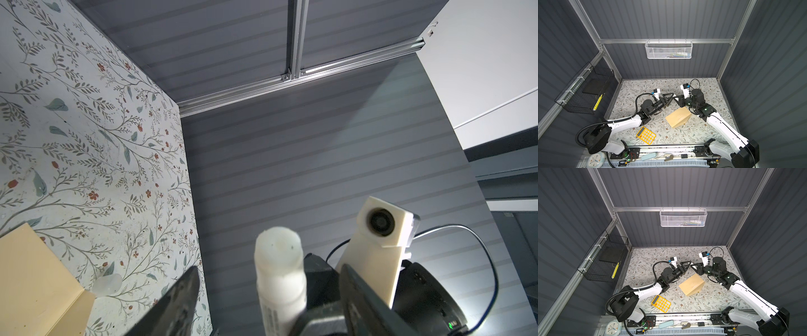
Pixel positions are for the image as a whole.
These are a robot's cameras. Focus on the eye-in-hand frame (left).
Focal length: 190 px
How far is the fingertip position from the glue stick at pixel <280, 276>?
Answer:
0.6 in
